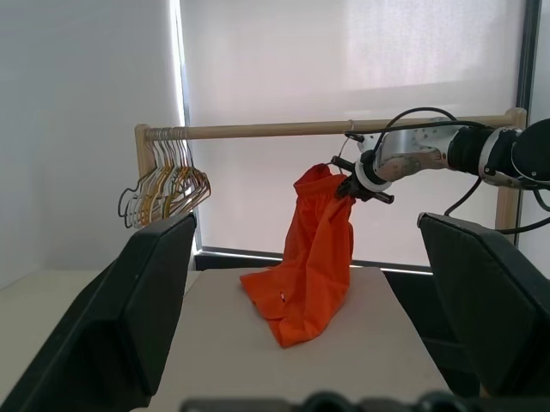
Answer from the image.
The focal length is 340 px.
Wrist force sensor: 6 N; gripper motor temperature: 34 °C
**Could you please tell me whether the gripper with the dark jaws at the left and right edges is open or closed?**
Open

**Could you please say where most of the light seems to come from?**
From behind, through the pale blind

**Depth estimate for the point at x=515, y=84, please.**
Approximately 1251 millimeters.

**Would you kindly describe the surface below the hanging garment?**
A plain, pale tabletop

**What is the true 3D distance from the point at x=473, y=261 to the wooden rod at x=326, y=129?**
Roughly 615 millimeters.

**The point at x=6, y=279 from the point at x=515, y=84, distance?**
Roughly 1684 millimeters.

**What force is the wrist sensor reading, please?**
6 N

